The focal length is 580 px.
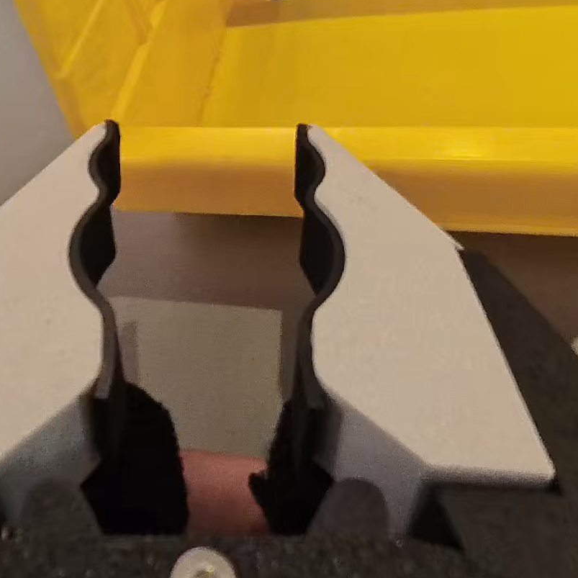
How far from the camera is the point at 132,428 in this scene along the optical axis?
0.172 m

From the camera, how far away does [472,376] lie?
3.10 inches

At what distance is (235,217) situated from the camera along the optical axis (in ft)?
0.684

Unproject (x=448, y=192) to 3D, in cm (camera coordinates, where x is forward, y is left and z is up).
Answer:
(15.2, -4.0, 2.6)

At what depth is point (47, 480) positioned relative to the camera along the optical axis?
0.070m

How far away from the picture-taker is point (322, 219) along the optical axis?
102mm

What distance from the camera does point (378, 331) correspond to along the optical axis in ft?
0.273

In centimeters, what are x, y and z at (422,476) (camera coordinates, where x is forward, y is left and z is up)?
(6.9, -1.4, -1.9)

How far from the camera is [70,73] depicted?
143mm

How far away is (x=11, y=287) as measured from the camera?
0.270 ft

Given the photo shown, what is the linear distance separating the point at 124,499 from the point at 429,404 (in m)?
0.116

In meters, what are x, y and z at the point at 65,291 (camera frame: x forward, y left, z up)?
(0.083, 0.033, 0.000)

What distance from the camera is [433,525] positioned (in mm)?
71
